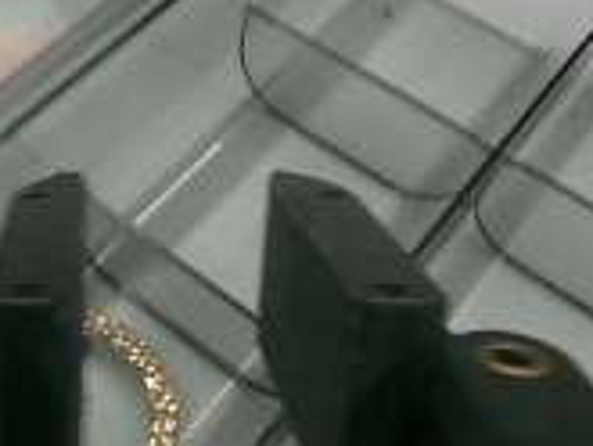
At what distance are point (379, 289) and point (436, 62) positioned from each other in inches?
5.31

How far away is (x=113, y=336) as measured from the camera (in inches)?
5.83

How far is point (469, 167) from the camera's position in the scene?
0.17m

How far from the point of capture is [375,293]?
0.09 metres

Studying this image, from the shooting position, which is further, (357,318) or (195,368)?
(195,368)

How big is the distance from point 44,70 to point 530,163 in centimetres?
11.4

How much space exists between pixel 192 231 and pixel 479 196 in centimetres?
6.0

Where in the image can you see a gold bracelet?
(141,426)

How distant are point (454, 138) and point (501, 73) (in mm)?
50

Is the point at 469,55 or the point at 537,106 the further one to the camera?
the point at 469,55

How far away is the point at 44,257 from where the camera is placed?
83mm

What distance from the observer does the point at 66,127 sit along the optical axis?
0.462 ft

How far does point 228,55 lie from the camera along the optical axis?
0.594ft

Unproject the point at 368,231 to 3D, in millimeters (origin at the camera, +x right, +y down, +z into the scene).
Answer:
(8, 1, 99)

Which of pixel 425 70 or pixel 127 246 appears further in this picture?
pixel 425 70

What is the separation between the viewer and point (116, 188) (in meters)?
0.17

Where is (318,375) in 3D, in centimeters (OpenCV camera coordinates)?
(0.2, 1.8, 9.2)

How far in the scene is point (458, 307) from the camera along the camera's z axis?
6.71 inches
